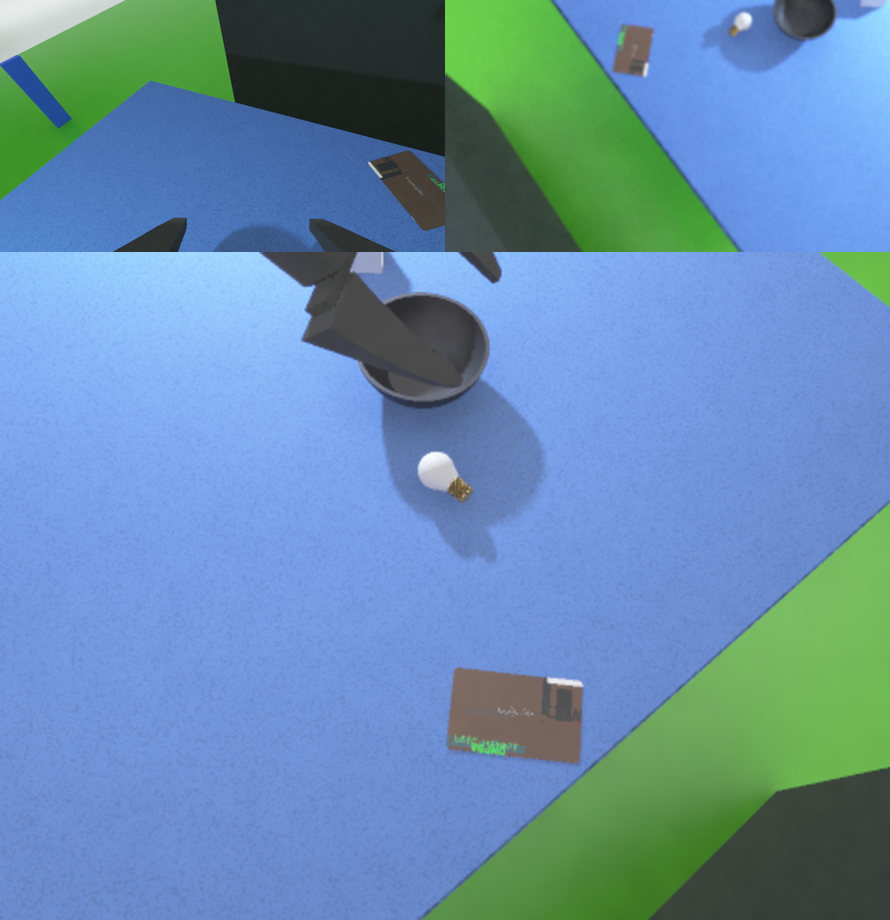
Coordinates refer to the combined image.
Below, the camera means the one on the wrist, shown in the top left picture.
How far must the jaws travel forward to reach the level of the card at <413, 188>?
13.9 cm.
Where does the card at <413, 188> sit laterally compared with the fingertips?
Right by 18.9 cm.
